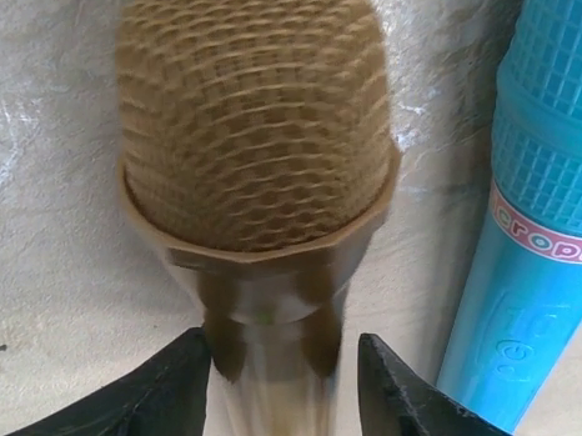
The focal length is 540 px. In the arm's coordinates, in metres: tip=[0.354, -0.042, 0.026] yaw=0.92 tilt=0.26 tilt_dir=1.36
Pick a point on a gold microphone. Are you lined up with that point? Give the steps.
Gold microphone: at (256, 134)
Where the gripper would land: (284, 338)
Gap right in the picture ~ -0.008 m
Gap up in the picture ~ 0.082 m
Picture right, in the arm's axes = (cos(yaw), sin(yaw)) = (cos(0.92), sin(0.92)) = (0.606, 0.796)
Picture up, in the arm's axes = (-sin(yaw), cos(yaw)) = (-0.796, 0.606)
Move = gap right * picture right + gap up * picture up = -0.008 * (0.606, 0.796) + 0.082 * (-0.796, 0.606) = (-0.070, 0.043) m
Goal = tip + move = (0.354, -0.042) + (-0.070, 0.043) = (0.284, 0.001) m
Length of the move = sqrt((-0.070)**2 + 0.043**2) = 0.082 m
Lined up (within 0.02 m)? 0.082 >= 0.02, so no
